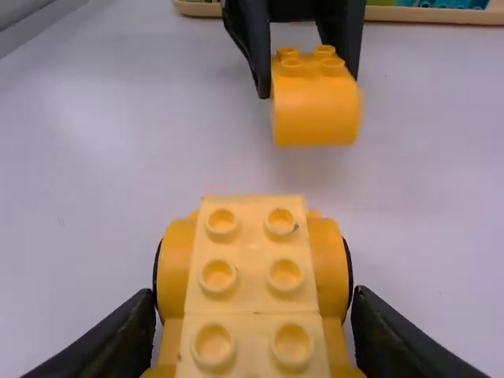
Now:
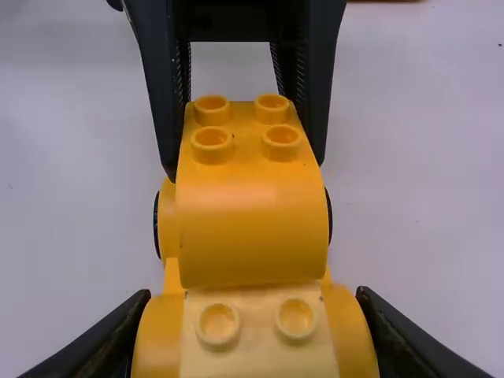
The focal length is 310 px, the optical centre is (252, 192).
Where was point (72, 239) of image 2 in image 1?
[119, 294]
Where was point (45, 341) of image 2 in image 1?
out of view
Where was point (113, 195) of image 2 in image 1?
hidden
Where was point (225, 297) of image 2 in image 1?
moved
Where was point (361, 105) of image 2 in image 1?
[451, 155]
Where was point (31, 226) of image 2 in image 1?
[78, 271]
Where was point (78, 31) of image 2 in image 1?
[144, 44]
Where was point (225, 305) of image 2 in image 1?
moved
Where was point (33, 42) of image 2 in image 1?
[102, 53]
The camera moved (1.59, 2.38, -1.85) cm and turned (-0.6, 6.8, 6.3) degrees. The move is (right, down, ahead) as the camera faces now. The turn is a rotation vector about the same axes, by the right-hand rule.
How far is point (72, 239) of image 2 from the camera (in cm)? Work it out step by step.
Match in image 1: (119, 294)
Lens distortion: small
With the camera's turn undone = (119, 294) rotated by (0.6, -6.8, -6.3) degrees = (86, 313)
Shift in y = 313 - 239 = 74 px
Pixels from centre = 313 - 192 = 121 px
Depth = (focal length × move down - pixels from centre × move ahead) / shift = (310 × 2.38 - 121 × (-1.85)) / 74 = (737.8 - (-223.85)) / 74 = 961.65 / 74 = 13.0 cm
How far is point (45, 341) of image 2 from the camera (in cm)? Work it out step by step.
Match in image 1: out of view, so can't triangulate
Depth ≈ 10.1 cm
